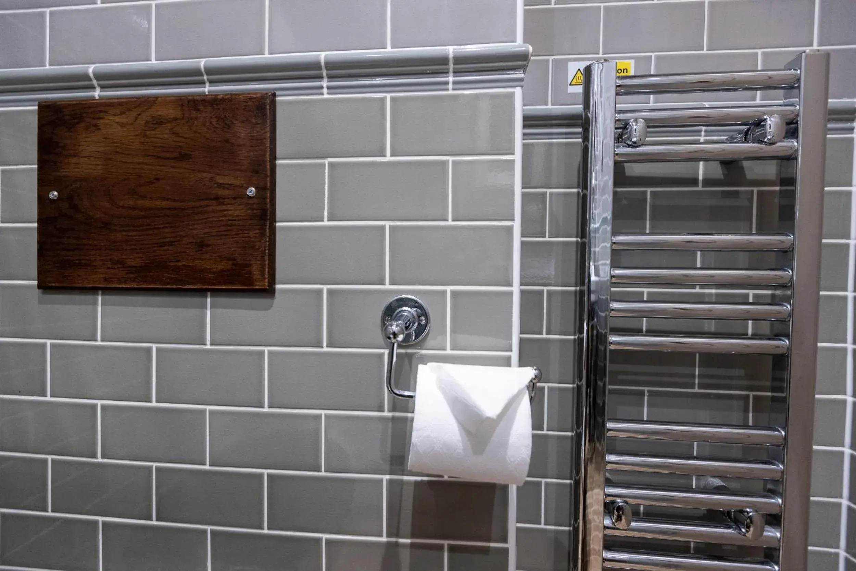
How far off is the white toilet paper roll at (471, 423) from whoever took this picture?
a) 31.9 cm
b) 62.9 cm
b
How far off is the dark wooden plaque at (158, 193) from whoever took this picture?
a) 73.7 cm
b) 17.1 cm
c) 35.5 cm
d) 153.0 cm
a
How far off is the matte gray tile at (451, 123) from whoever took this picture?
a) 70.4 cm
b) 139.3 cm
a
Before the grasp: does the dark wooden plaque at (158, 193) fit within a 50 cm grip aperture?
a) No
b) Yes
b
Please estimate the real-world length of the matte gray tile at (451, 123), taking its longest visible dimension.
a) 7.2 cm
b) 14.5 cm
b
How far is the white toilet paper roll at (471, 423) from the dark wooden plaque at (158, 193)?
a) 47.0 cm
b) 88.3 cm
a
